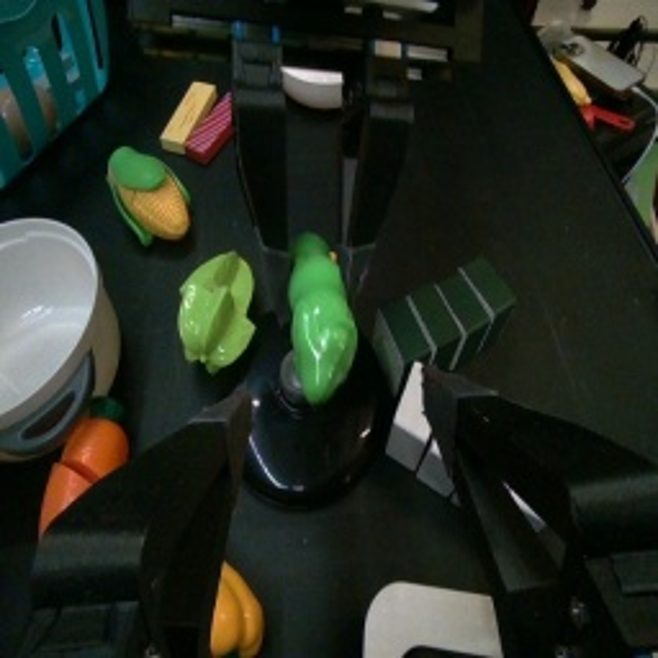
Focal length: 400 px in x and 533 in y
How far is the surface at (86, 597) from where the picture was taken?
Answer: about 6.8 centimetres
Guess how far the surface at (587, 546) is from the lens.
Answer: about 7.1 centimetres
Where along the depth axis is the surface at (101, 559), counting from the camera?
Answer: about 6.9 centimetres
